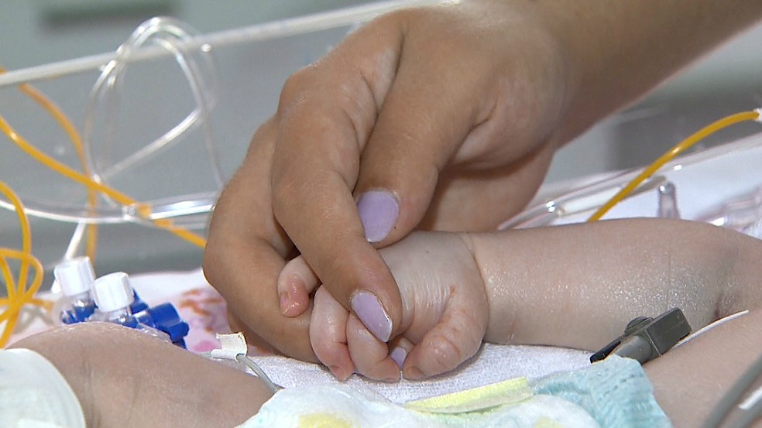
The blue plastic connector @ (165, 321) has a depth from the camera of 39 centimetres.
